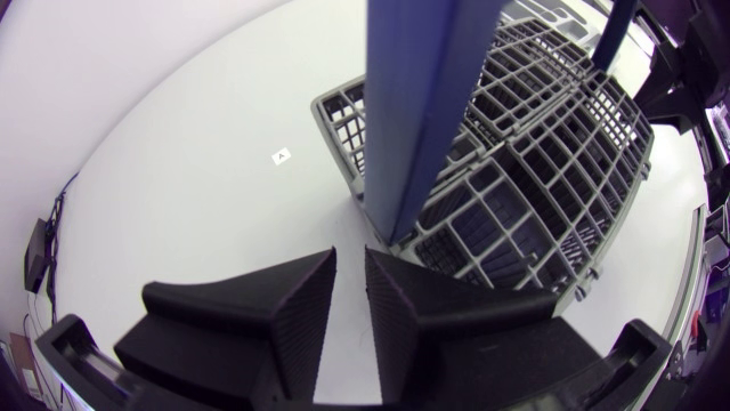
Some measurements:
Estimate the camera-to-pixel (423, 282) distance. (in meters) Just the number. 0.061
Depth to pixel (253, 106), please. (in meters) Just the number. 0.306
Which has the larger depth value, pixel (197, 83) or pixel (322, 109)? pixel (197, 83)
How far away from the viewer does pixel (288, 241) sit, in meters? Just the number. 0.224
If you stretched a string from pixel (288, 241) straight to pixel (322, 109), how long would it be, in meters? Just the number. 0.135
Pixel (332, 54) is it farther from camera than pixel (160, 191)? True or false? true
